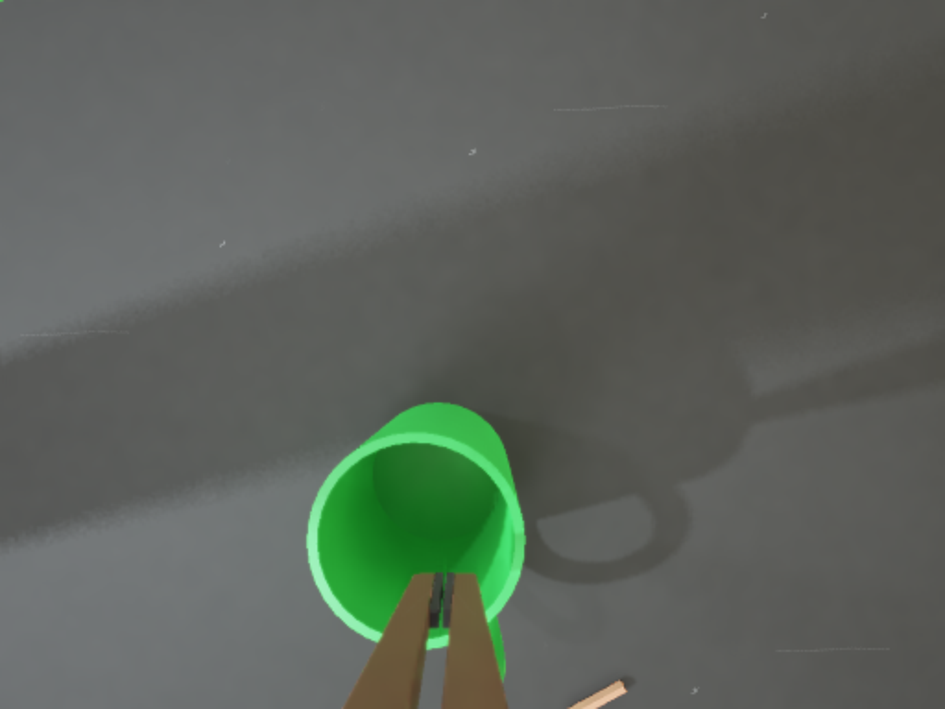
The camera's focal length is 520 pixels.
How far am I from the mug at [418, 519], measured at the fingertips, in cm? 9.1 cm
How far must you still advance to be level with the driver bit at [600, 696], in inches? 3.4 in
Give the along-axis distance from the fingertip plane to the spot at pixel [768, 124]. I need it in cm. 9.3 cm
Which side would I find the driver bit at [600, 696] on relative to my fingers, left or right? right
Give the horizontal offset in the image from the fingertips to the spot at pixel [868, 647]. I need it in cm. 19.5 cm to the right
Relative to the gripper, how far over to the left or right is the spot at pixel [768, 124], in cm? 14.7 cm to the right
